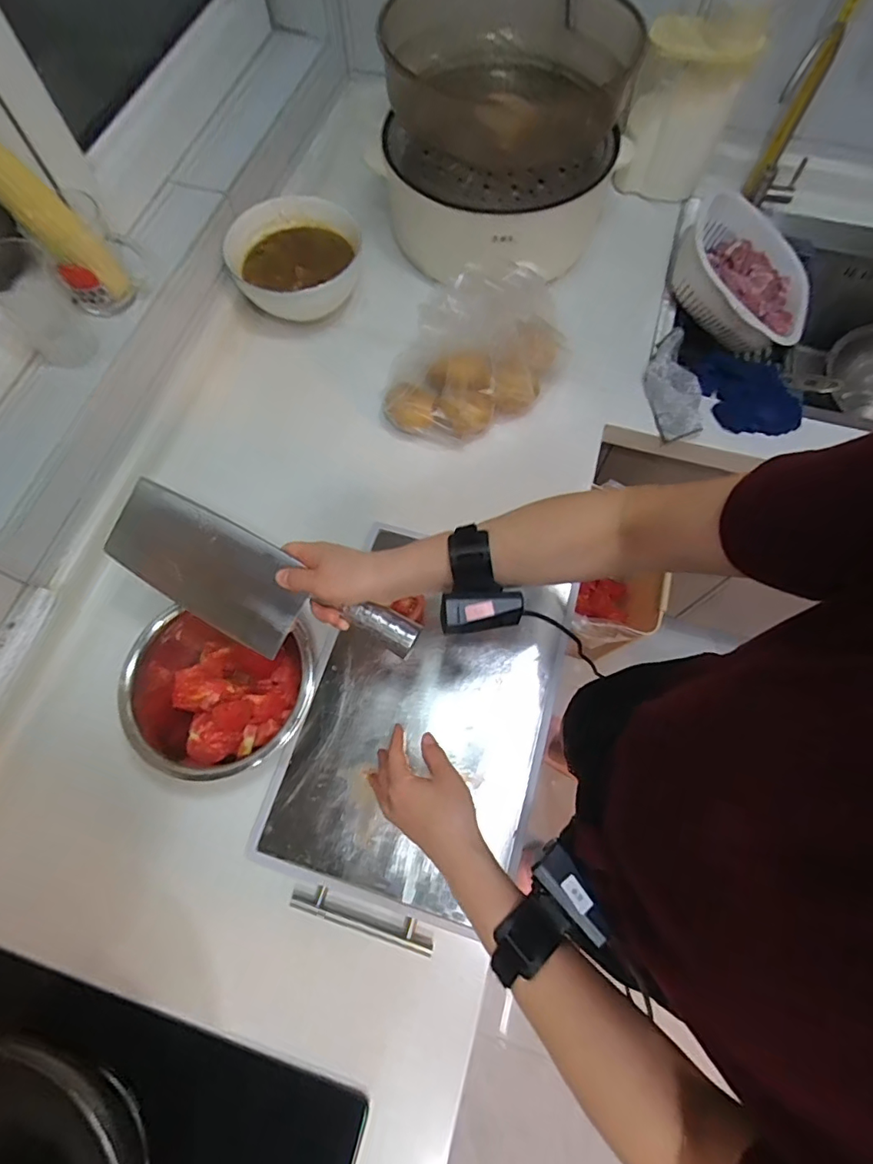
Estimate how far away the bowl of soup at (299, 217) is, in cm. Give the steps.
Edges: (222, 255), (360, 255)
Actual span ≈ 21.0 cm
Apparent span = 360 − 222 = 138 px
Focal length ≈ 520 px
Depth = focal length × actual span / apparent span = 520 × 21.0 / 138 = 79.1 cm
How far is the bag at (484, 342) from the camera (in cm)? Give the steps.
Edges: (401, 358), (561, 357)
Actual span ≈ 20.9 cm
Apparent span = √((561 − 401)² + (358 − 357)²) = 160 px
Depth = focal length × actual span / apparent span = 520 × 20.9 / 160 = 67.9 cm
